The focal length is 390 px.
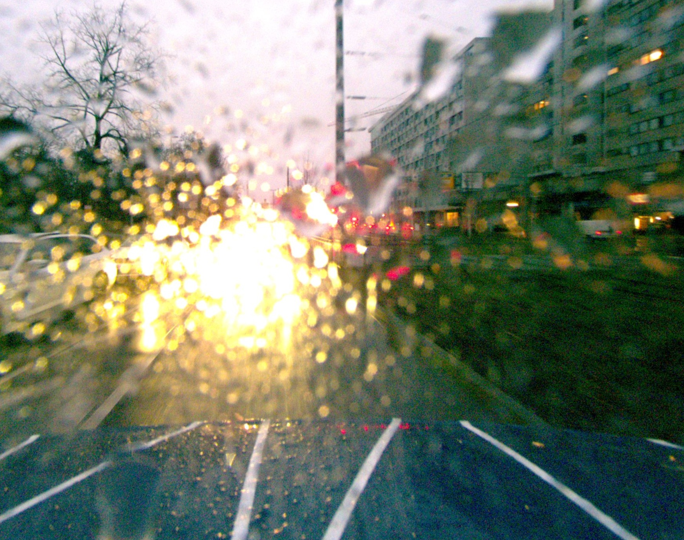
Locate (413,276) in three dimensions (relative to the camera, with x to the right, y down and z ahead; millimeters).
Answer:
(2011, 147, 12400)

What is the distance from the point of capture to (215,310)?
6.30 m

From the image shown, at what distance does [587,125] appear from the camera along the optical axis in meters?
59.8

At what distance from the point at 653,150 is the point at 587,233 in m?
26.0

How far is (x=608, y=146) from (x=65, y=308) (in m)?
69.5

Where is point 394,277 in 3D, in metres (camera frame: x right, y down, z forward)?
(1.40, 0.18, 12.03)

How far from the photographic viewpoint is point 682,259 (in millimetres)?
20623

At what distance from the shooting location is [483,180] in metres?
46.4

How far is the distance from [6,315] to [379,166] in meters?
43.4

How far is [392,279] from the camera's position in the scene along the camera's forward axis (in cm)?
1192

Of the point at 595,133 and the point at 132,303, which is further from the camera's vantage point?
the point at 595,133

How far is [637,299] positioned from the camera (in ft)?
32.6

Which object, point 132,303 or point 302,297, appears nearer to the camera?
point 302,297

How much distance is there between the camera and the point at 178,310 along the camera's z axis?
739 centimetres

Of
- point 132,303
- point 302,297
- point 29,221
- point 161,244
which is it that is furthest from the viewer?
point 29,221

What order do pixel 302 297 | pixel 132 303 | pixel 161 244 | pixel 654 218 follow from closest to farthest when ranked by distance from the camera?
pixel 302 297, pixel 132 303, pixel 161 244, pixel 654 218

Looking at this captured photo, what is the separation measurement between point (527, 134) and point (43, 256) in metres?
80.1

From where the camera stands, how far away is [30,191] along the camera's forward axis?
4362cm

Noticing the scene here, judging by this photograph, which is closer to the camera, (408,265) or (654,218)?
(408,265)

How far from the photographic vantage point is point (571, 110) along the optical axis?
61652 mm

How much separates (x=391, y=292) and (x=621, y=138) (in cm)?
6220

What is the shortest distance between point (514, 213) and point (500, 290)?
68.9 m

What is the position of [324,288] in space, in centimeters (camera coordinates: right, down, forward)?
(-54, 47, 1005)
